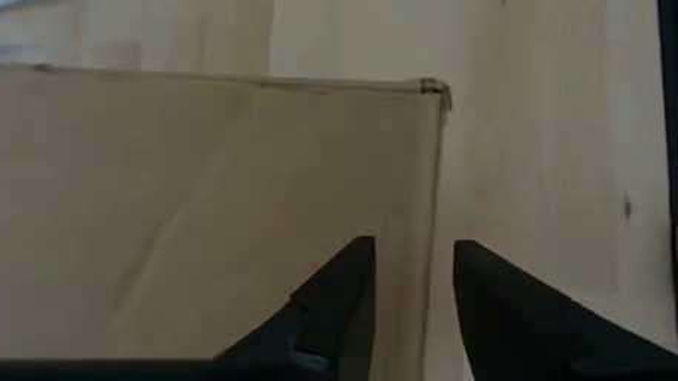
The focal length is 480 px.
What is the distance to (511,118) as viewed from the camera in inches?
11.53

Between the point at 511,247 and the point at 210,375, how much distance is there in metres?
0.270

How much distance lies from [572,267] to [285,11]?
0.244 m

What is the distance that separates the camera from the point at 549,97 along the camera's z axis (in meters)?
0.293

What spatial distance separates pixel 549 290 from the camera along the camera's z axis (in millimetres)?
77

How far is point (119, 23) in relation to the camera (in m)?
0.335

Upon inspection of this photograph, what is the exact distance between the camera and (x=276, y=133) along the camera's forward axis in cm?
11.7

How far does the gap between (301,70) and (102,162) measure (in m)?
0.205

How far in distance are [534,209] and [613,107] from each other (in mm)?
83

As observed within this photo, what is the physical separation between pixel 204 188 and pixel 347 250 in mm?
42

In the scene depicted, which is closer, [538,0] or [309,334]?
[309,334]

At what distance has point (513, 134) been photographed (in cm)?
29.1

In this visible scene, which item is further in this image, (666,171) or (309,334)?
(666,171)

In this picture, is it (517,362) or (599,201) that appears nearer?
(517,362)

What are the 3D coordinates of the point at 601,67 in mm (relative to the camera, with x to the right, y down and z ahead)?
(166, -78, 292)

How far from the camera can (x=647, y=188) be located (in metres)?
0.278

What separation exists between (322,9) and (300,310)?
284 mm

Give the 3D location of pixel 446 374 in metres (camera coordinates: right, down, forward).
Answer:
(0.061, 0.105, 0.274)

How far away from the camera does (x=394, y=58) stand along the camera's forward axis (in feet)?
1.009

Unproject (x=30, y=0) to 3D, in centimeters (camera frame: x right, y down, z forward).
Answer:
(-21.5, -13.3, 34.5)

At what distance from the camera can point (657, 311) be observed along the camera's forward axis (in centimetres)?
26.6
